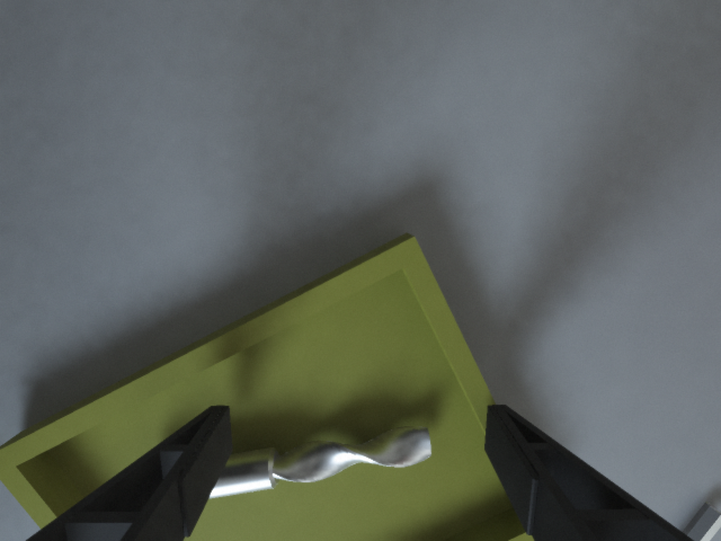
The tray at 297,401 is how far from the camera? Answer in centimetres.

11.2 cm.

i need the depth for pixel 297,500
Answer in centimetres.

11.8 cm.

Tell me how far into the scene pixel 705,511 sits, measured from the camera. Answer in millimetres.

126 mm.

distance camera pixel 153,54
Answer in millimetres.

96 mm.

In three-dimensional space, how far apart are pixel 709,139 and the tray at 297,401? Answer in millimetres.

144 mm.

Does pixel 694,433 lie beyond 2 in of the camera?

Yes.

